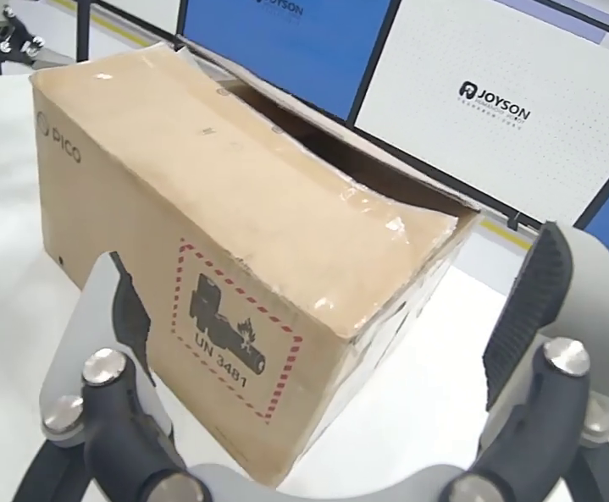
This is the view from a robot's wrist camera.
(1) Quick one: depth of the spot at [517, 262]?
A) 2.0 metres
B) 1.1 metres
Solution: A
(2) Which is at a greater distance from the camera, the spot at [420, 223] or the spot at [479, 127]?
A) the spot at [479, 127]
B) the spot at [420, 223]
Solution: A
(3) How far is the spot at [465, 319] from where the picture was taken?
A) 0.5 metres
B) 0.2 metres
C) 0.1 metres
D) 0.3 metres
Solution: A
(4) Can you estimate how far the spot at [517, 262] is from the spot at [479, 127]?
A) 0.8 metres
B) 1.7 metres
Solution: A
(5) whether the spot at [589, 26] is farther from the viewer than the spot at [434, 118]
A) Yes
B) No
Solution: B
